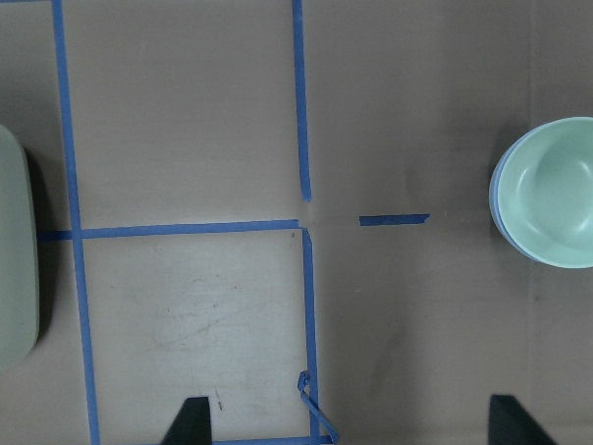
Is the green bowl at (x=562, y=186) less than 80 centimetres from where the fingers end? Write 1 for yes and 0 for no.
1

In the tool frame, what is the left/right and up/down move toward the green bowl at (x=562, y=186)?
right: 24.1 centimetres, up: 7.7 centimetres

